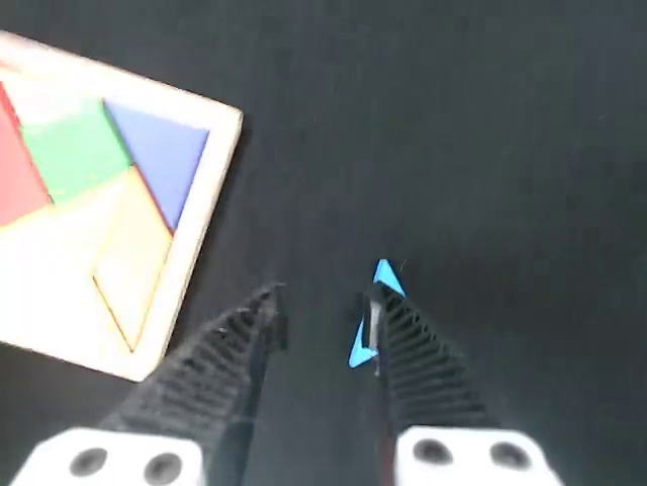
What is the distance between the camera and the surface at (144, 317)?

191 millimeters.

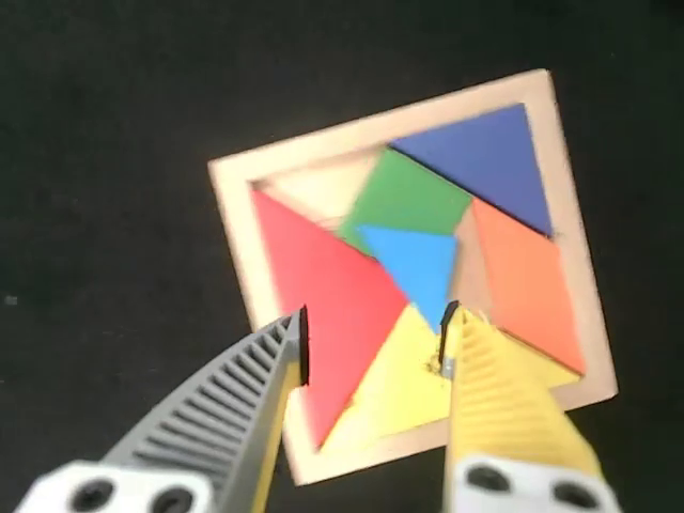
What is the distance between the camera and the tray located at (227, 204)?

170 millimeters.

